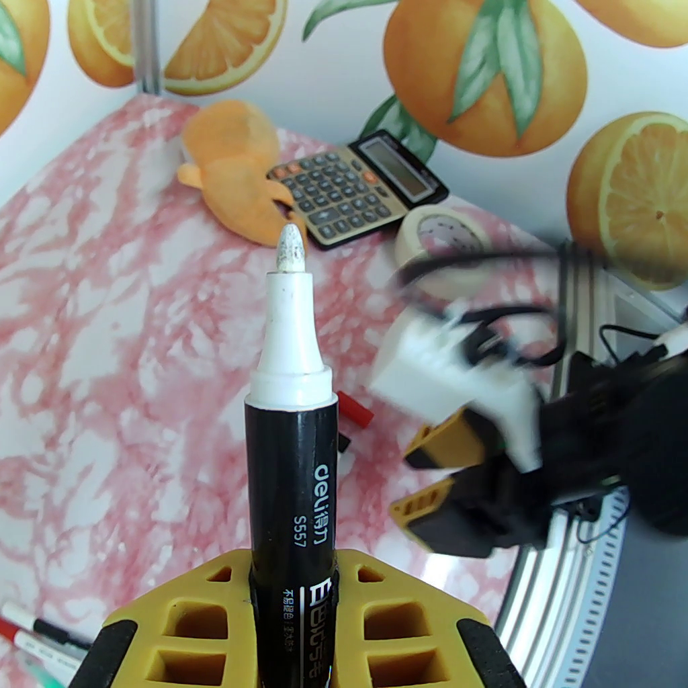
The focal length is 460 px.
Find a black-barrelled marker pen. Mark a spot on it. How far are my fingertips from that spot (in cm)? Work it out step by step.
Where the fingertips would meet: at (271, 554), depth ~ 9.2 cm
Black-barrelled marker pen: at (289, 409), depth ~ 6.6 cm
Ahead = object depth - fingertip depth = 6.6 - 9.2 = -2.6 cm
Right of the fingertips ~ 0.4 cm
Down from the fingertips ~ -3.6 cm
Straight-line distance = sqrt(ahead**2 + right**2 + down**2) = sqrt((-2.6)**2 + 0.4**2 + (-3.6)**2) = 4.5 cm
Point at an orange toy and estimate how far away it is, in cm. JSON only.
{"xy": [230, 142], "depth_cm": 45.5}
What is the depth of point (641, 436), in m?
0.10
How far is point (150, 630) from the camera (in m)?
0.06
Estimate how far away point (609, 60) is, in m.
0.34
